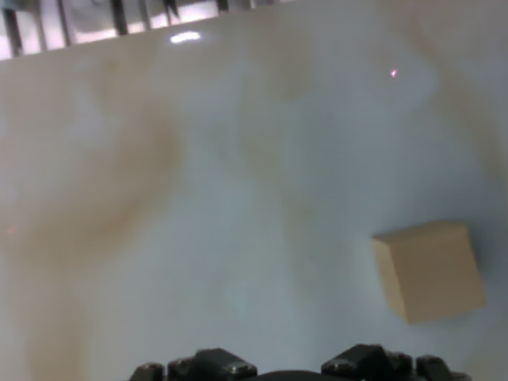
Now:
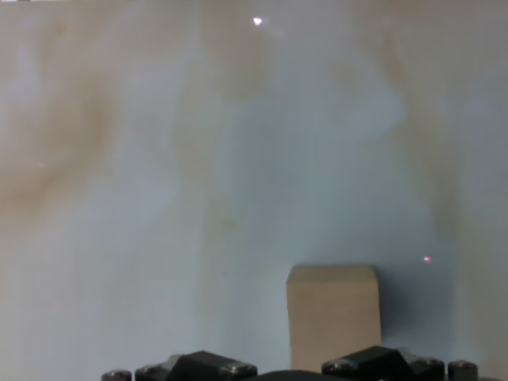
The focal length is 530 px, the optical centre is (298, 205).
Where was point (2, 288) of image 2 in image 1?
[103, 322]
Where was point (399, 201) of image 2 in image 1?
[452, 159]
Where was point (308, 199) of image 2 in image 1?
[373, 174]
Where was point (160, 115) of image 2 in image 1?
[224, 126]
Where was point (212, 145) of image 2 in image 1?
[277, 143]
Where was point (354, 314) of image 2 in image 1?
[455, 258]
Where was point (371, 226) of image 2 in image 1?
[432, 186]
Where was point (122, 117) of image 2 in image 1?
[188, 134]
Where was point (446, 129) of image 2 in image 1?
[478, 89]
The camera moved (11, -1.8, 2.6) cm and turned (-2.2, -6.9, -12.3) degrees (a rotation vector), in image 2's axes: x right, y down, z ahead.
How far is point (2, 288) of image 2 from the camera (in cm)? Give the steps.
Match in image 1: (103, 322)
Lens distortion: small
Corrected for the turn = (103, 322) rotated by (2.2, 6.9, 12.3) degrees = (156, 261)
Parallax in x = 156 - 2 = 154 px
Pixels from centre = 156 - 298 = -142 px
Depth = (focal length * move right - pixels from centre * move ahead) / parallax = (530 * 11 - (-142) * 2.6) / 154 = (5830 - (-369.2)) / 154 = 6199.2 / 154 = 40.3 cm
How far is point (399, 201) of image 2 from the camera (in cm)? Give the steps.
Match in image 1: (452, 159)
Lens distortion: small
Corrected for the turn = (452, 159) rotated by (2.2, 6.9, 12.3) degrees = (533, 179)
Parallax in x = 533 - 399 = 134 px
Pixels from centre = 533 - 298 = 235 px
Depth = (focal length * move right - pixels from centre * move ahead) / parallax = (530 * 11 - 235 * 2.6) / 134 = (5830 - 611) / 134 = 5219 / 134 = 38.9 cm
